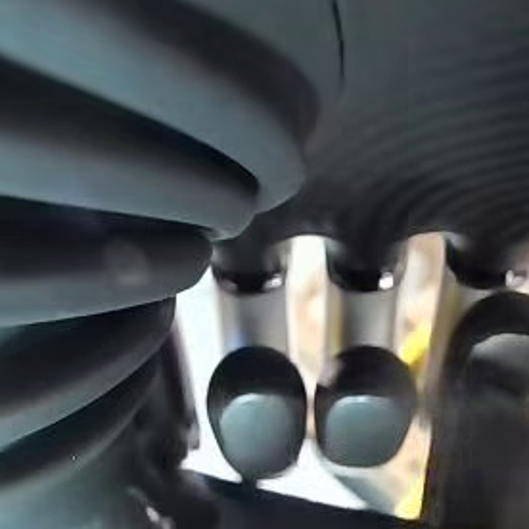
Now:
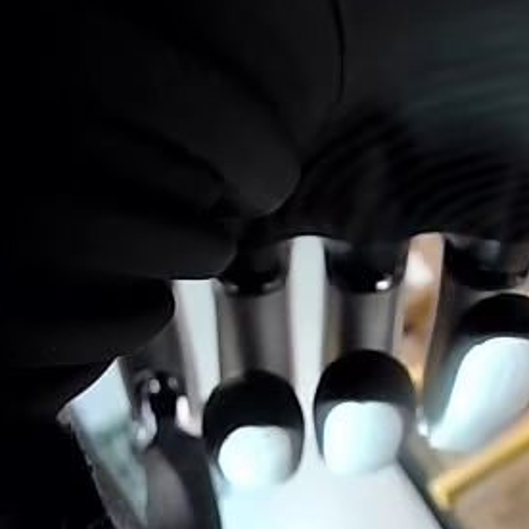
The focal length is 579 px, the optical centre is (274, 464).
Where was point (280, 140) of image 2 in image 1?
on the gripper
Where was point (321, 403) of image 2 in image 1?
on the gripper
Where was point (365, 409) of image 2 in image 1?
moved
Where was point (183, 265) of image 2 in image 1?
on the gripper
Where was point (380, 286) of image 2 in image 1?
on the gripper
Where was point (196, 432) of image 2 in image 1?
moved
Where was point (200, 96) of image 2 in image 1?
on the gripper
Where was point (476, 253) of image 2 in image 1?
on the gripper
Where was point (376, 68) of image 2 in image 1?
on the gripper
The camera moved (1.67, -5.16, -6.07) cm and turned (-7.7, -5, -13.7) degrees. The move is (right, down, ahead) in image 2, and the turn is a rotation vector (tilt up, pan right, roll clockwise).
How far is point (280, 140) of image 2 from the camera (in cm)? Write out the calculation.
Match in image 1: it moves with the camera, so can't triangulate
Depth by eye ~ 5.8 cm
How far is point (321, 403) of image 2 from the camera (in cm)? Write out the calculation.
Match in image 1: it moves with the camera, so can't triangulate
Depth by eye ~ 12.0 cm
